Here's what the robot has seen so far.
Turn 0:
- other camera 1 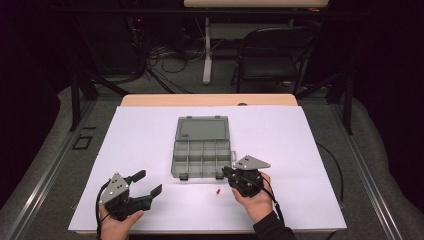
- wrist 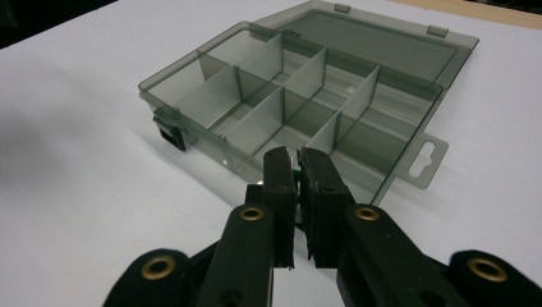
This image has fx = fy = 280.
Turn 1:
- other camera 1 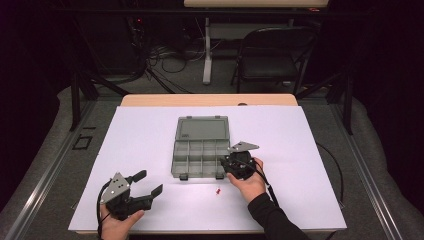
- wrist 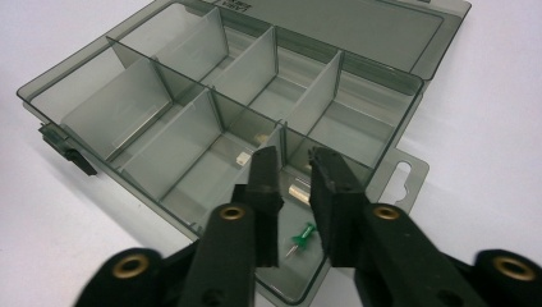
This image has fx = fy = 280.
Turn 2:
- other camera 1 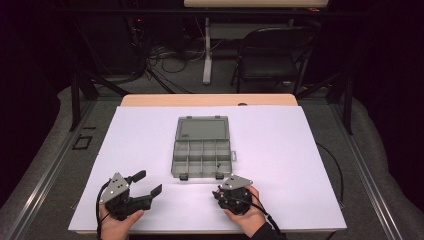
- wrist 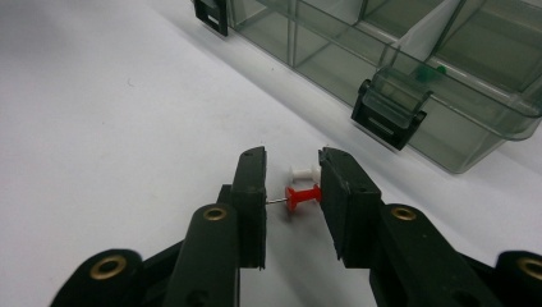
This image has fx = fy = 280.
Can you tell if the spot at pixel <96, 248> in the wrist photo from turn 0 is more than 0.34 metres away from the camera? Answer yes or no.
No.
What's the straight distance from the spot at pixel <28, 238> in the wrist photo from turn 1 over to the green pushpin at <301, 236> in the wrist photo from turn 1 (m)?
They're about 0.154 metres apart.
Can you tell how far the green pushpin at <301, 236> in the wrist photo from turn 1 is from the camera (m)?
About 0.143 metres from the camera.
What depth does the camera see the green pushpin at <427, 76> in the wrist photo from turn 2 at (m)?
Roughly 0.095 metres from the viewpoint.
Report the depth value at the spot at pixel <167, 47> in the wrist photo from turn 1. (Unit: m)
That's 0.176 metres.
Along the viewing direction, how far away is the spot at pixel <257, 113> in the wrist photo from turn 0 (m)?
0.198 metres, roughly.
